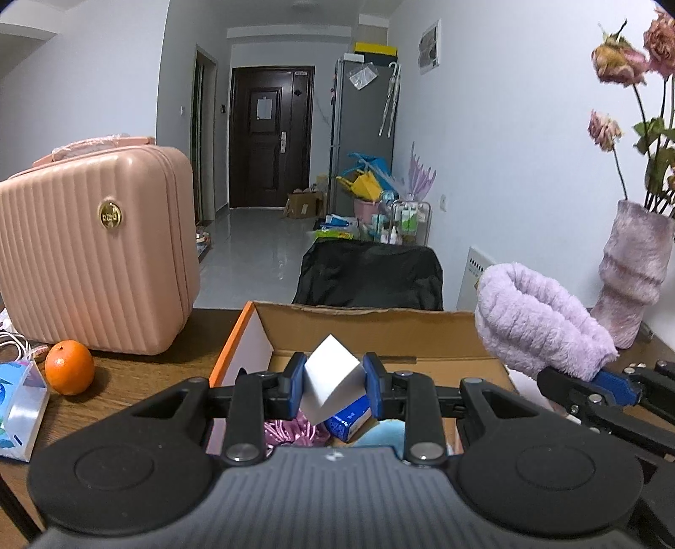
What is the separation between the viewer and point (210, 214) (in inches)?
143.79

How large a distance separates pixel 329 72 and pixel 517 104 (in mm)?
3751

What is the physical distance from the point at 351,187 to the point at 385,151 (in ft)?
1.83

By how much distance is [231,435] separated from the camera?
2.60 inches

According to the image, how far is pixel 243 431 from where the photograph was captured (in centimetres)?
6.8

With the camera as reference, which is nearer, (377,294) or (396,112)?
(377,294)

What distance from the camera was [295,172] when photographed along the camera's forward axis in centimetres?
441.6

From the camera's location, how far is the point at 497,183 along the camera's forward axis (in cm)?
114.9

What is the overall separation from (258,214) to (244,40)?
8.670 ft

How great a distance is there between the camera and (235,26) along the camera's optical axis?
3079 mm

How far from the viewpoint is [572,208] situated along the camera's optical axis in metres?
0.73

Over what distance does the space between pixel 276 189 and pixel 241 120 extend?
3.892 ft

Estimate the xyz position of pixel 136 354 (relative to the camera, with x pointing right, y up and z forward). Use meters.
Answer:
(-0.250, -0.090, 0.331)

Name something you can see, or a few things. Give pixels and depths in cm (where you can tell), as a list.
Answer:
- white foam block [331,390]: 12.2 cm
- open orange cardboard box [362,327]: 34.7 cm
- tissue pack [16,407]
- pink ribbed case [93,249]: 25.1 cm

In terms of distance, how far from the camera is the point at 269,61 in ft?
11.82

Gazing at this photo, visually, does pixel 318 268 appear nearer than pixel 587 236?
No

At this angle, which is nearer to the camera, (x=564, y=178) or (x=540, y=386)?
(x=540, y=386)

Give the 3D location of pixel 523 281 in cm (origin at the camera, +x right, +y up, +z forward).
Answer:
(12.1, 0.1, 17.8)
